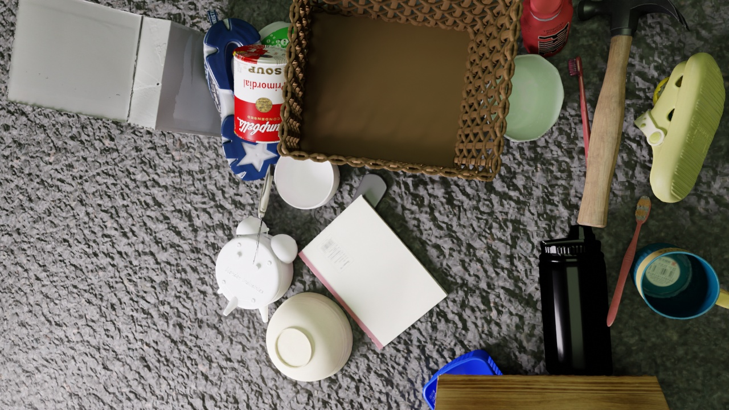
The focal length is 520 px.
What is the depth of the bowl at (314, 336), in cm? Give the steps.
Edge pixels: (309, 292), (309, 381)
Real size across the line of sight ≈ 14.9 cm
Size in pixels = 381 - 292 = 89 px
Depth = focal length * real size / size in pixels = 520 * 14.9 / 89 = 87.1 cm
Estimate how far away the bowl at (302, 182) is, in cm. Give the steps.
Edge pixels: (274, 182), (339, 182)
Real size across the line of sight ≈ 10.6 cm
Size in pixels = 339 - 274 = 65 px
Depth = focal length * real size / size in pixels = 520 * 10.6 / 65 = 84.8 cm
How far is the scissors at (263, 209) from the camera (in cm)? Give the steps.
Edge pixels: (271, 165), (252, 263)
Real size across the line of sight ≈ 16.0 cm
Size in pixels = sqrt((271 - 252)^2 + (263 - 165)^2) = 100 px
Depth = focal length * real size / size in pixels = 520 * 16.0 / 100 = 83.2 cm
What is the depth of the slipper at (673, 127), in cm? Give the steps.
Edge pixels: (708, 54), (653, 192)
Real size across the line of sight ≈ 19.3 cm
Size in pixels = sqrt((708 - 653)^2 + (192 - 54)^2) = 149 px
Depth = focal length * real size / size in pixels = 520 * 19.3 / 149 = 67.4 cm
